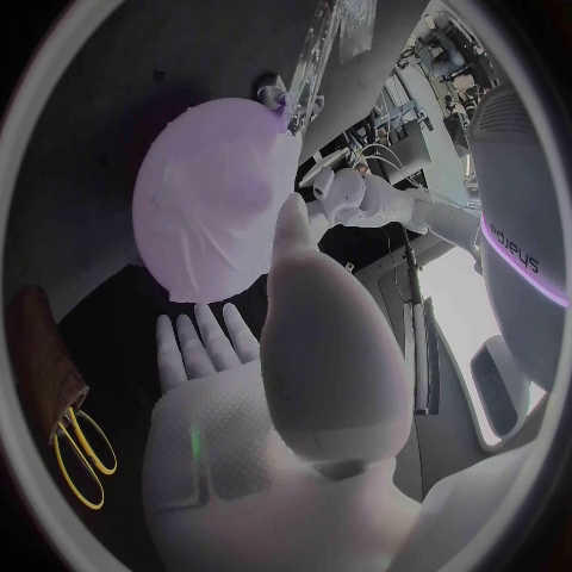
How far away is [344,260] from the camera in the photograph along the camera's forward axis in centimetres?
227.8

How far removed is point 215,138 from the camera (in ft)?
0.288

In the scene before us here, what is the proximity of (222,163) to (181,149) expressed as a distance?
34mm

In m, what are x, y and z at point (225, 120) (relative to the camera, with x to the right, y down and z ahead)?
(-0.039, -0.094, 0.088)

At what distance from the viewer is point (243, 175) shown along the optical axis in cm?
9.7

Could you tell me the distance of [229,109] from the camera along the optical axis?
0.089m

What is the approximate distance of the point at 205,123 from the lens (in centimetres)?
8.6

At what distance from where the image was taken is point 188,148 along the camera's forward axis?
86 millimetres

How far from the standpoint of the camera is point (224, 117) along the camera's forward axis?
3.47 inches

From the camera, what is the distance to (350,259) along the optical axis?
221.7cm

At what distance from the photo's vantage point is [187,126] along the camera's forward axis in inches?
3.32

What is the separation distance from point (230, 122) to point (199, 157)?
31 millimetres

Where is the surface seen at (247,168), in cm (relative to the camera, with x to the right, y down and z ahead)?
(-2.2, -6.3, 9.7)

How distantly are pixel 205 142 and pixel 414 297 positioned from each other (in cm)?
71.2

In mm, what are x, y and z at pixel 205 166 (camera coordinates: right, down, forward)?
(-50, -64, 90)
